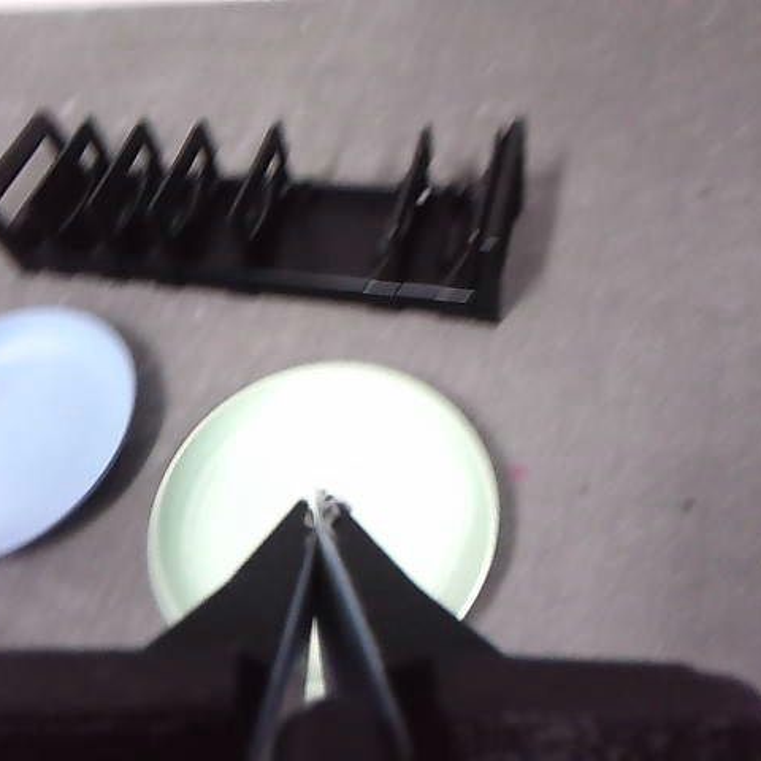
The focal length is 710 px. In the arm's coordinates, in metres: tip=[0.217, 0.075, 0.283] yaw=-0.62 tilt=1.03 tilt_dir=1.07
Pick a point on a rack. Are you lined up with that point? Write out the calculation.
Rack: at (256, 213)
Going straight down, the gripper lands: below the image
Error right in the image ≈ -0.097 m
Error up in the image ≈ 0.374 m
Image right, in the arm's axes = (cos(yaw), sin(yaw)) = (cos(-0.62), sin(-0.62)) = (0.814, -0.581)
Image up, in the arm's axes = (-sin(yaw), cos(yaw)) = (0.581, 0.814)
Move = error right * image right + error up * image up = -0.097 * (0.814, -0.581) + 0.374 * (0.581, 0.814) = (0.138, 0.361) m
Target = tip + move = (0.217, 0.075) + (0.138, 0.361) = (0.355, 0.436) m
Distance to move = sqrt(0.138^2 + 0.361^2) = 0.386 m
Lined up (within 0.02 m)? 0.386 >= 0.02, so no
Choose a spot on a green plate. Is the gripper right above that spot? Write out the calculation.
Green plate: at (328, 468)
Going straight down, the gripper lands: below the image
Error right in the image ≈ -0.046 m
Error up in the image ≈ 0.164 m
Image right, in the arm's axes = (cos(yaw), sin(yaw)) = (cos(-0.62), sin(-0.62)) = (0.814, -0.581)
Image up, in the arm's axes = (-sin(yaw), cos(yaw)) = (0.581, 0.814)
Move = error right * image right + error up * image up = -0.046 * (0.814, -0.581) + 0.164 * (0.581, 0.814) = (0.058, 0.160) m
Target = tip + move = (0.217, 0.075) + (0.058, 0.160) = (0.275, 0.235) m
Distance to move = sqrt(0.058^2 + 0.160^2) = 0.170 m
Lined up (within 0.02 m)? 0.170 >= 0.02, so no
